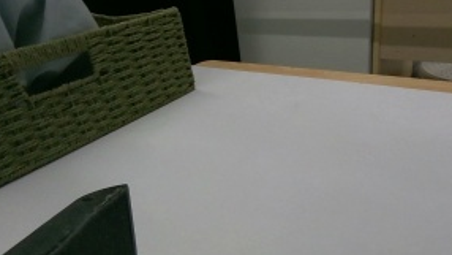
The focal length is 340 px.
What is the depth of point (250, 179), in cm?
31.0
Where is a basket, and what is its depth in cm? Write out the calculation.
Pixel: (5, 129)
Edge pixels: (23, 47), (72, 150)
Size in the image = √((72 − 23)² + (150 − 47)²) = 114 px
Physical size ≈ 11.6 cm
Depth = focal length × physical size / size in the image = 340 × 11.6 / 114 = 34.6 cm
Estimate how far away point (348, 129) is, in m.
0.367
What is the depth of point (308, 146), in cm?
34.6
